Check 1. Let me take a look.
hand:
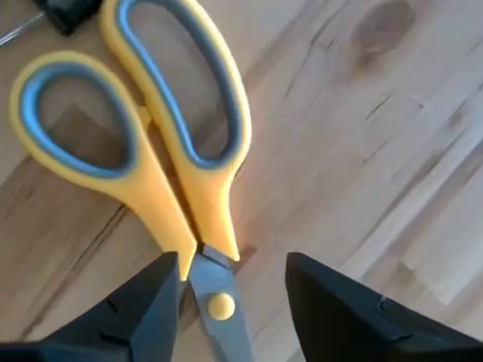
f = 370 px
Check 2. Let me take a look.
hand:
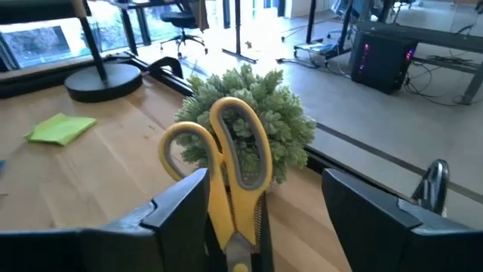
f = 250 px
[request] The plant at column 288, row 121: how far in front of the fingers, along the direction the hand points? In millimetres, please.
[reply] 133
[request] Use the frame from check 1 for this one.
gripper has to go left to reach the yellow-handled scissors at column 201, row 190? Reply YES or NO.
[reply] YES
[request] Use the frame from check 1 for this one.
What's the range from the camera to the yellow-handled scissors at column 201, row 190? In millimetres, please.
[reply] 129
